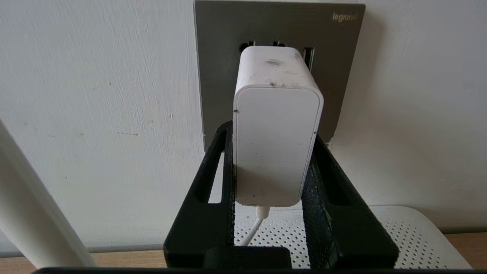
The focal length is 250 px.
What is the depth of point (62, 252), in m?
0.072
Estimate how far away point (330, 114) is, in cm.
16.1
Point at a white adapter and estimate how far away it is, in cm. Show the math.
Pixel: (278, 99)
Endpoints: (233, 124), (317, 129)
Size in pixels = √((317 - 233)² + (129 - 124)²) = 84 px
Real size ≈ 3.0 cm
Depth = focal length × real size / size in pixels = 250 × 3.0 / 84 = 8.9 cm
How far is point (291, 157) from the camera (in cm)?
9.6
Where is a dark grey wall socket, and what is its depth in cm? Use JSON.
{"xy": [315, 27], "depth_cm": 13.0}
